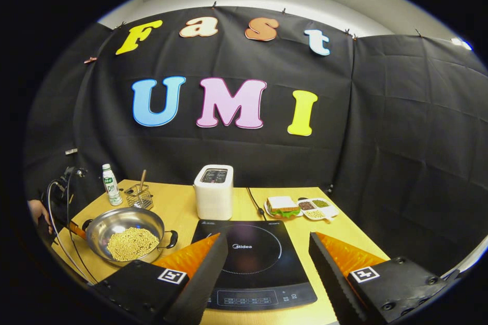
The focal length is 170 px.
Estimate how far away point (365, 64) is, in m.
0.852
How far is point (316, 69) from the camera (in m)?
0.889
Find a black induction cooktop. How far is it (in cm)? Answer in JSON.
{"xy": [263, 283], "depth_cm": 25.3}
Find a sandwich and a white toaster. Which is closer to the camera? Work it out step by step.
Sandwich: pixel (284, 209), depth ~ 59.4 cm
White toaster: pixel (212, 185), depth ~ 51.6 cm
Comparison: 51.6 < 59.4
Closer: white toaster
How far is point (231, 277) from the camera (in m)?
0.262
